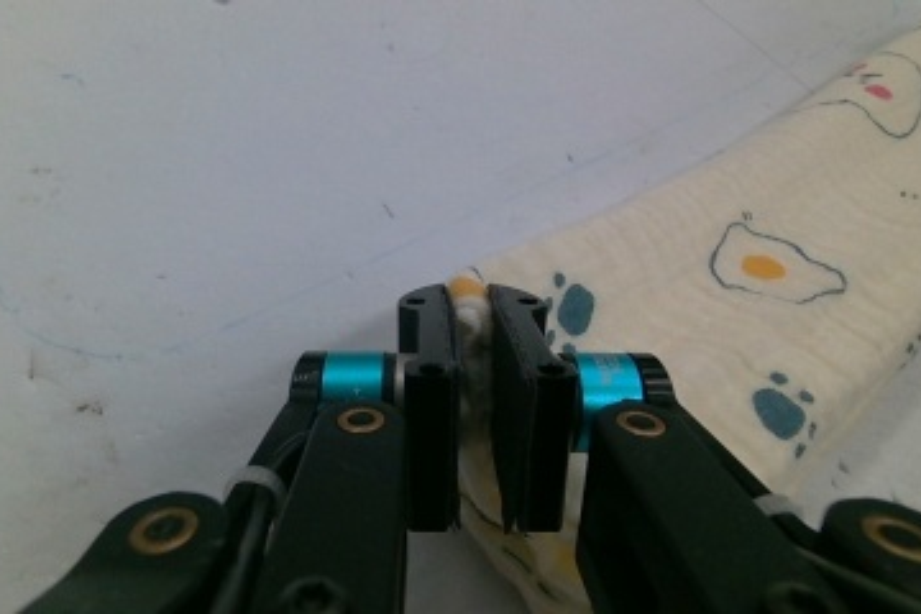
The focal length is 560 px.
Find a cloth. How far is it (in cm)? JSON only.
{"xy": [763, 275], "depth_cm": 13.1}
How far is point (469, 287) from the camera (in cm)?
10.4
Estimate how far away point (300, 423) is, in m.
0.08
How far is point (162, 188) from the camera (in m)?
0.14
